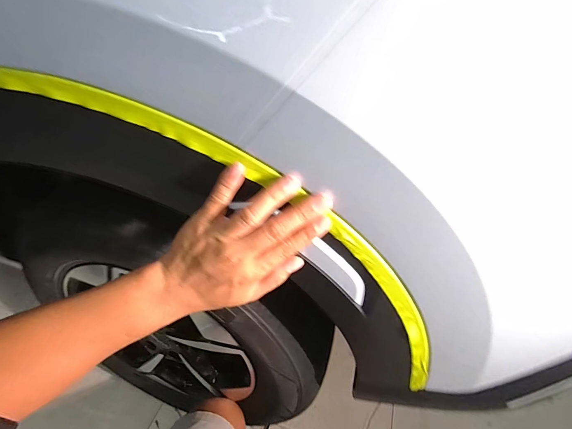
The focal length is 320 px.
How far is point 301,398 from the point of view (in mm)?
547

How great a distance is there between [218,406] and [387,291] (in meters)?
0.497

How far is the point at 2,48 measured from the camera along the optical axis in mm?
284

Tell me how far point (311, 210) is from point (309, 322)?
336 millimetres

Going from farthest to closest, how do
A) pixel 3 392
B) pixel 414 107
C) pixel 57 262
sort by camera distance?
pixel 57 262 → pixel 414 107 → pixel 3 392

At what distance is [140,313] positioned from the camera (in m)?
0.270

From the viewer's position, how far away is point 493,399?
43.3 cm

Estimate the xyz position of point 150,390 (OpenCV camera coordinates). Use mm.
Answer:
(-331, 432, 730)

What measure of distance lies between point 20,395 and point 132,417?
0.699 m

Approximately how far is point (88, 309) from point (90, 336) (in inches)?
0.96

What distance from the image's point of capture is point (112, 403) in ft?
2.627

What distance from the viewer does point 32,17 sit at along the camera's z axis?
28.4 centimetres

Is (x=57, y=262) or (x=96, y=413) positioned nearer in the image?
(x=57, y=262)

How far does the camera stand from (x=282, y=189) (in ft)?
0.851

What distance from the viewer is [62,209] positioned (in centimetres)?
50.1

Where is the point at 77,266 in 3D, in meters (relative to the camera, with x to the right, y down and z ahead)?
(-0.377, 0.094, 0.547)

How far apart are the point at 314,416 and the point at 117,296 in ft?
2.439

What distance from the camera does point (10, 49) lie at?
0.943 ft

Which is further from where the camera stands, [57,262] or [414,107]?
[57,262]

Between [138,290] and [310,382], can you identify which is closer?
[138,290]

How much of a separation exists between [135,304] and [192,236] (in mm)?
78

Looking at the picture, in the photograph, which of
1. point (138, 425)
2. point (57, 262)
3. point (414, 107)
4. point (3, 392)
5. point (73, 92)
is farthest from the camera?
point (138, 425)

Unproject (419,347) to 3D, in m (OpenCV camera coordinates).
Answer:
(0.152, 0.154, 0.362)
